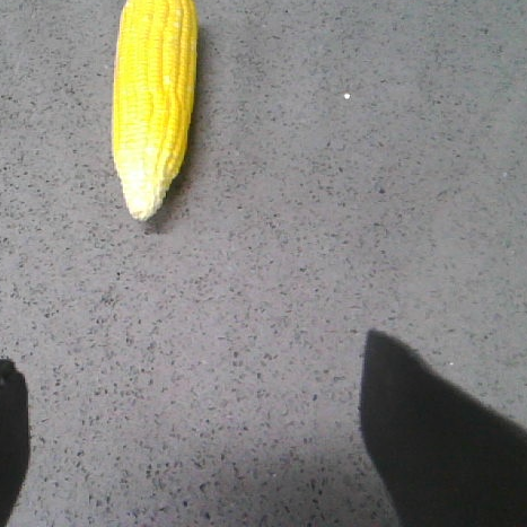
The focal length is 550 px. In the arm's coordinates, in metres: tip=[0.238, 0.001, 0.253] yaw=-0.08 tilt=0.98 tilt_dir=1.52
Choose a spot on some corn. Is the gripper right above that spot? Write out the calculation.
Corn: pixel (154, 84)
Spot straight below the gripper: (219, 520)
Offset right in the image ≈ -0.026 m
Offset up in the image ≈ 0.217 m
Image right, in the arm's axes = (cos(yaw), sin(yaw)) = (cos(-0.08), sin(-0.08)) = (0.997, -0.080)
Image up, in the arm's axes = (-sin(yaw), cos(yaw)) = (0.080, 0.997)
Move = offset right × image right + offset up × image up = -0.026 × (0.997, -0.080) + 0.217 × (0.080, 0.997) = (-0.009, 0.218) m
New position = tip + move = (0.238, 0.001) + (-0.009, 0.218) = (0.229, 0.219) m
Distance to move = √((-0.009)² + 0.218²) = 0.218 m
Lined up (within 0.02 m)? 0.218 ≥ 0.02, so no
